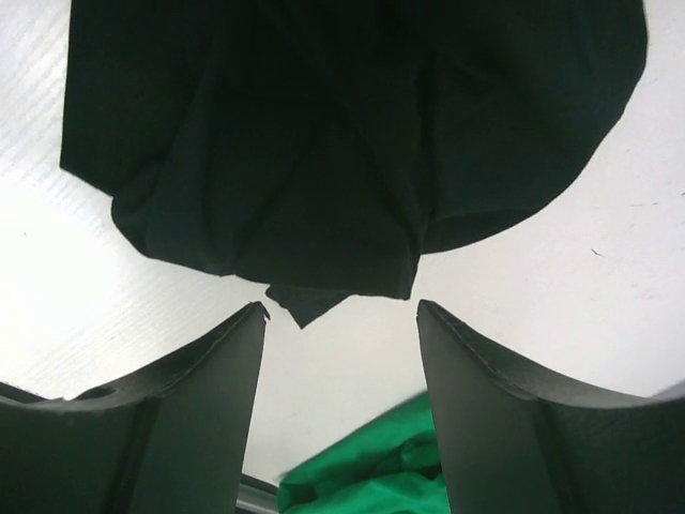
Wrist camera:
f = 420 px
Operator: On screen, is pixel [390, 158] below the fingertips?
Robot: No.
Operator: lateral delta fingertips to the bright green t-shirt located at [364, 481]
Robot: From here, 0.020 m to the right.
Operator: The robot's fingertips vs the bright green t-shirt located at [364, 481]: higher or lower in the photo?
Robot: The robot's fingertips are higher in the photo.
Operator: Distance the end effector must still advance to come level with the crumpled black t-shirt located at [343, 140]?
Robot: I'd say 0.054 m.
